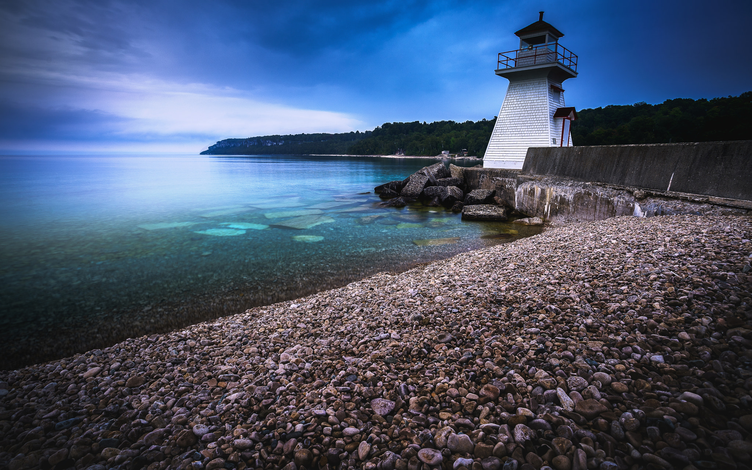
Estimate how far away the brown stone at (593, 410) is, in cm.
234.0
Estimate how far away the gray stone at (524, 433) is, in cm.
223.0
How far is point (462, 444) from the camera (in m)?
2.248
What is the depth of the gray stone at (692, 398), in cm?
219.1
